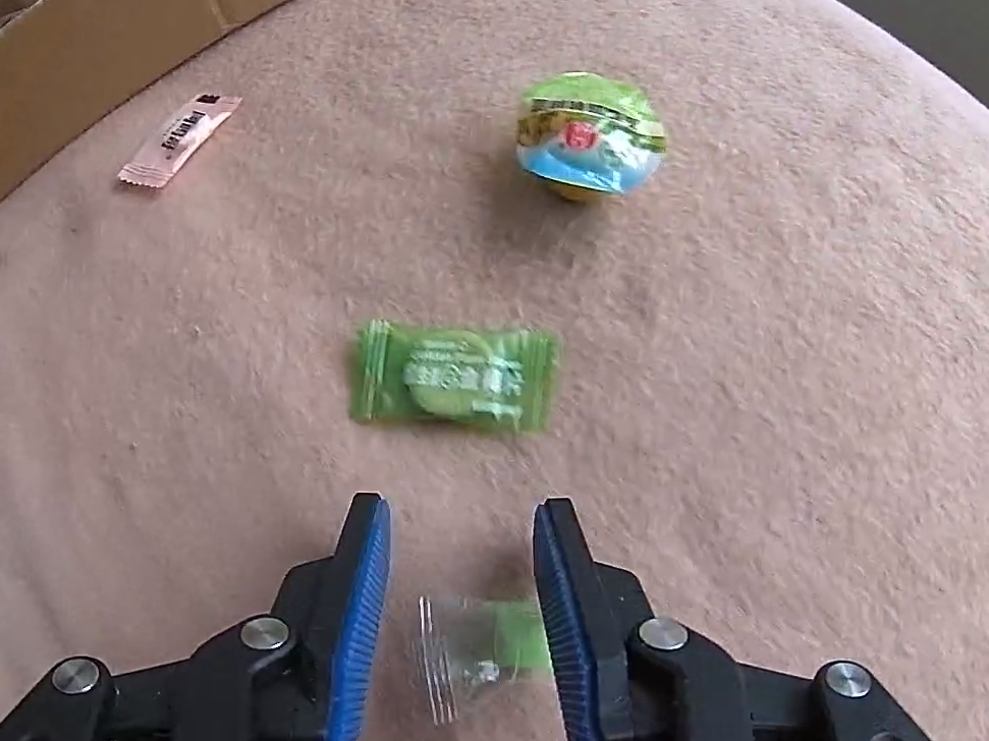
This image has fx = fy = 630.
Q1. Using only one horizontal arrow key, which one, left or right, walks a crosshair from the green snack packet located at (470, 377) onto the pink sachet located at (198, 119)?
A1. left

Q2. To guide a person at the camera from the pink sachet located at (198, 119) to the green snack packet located at (470, 377), do I say go right or left?
A2. right

Q3. With a gradient filter shading the upper part of the frame, which of the pink sachet located at (198, 119) or the green snack packet located at (470, 377) receives heavier shading?
A3. the pink sachet

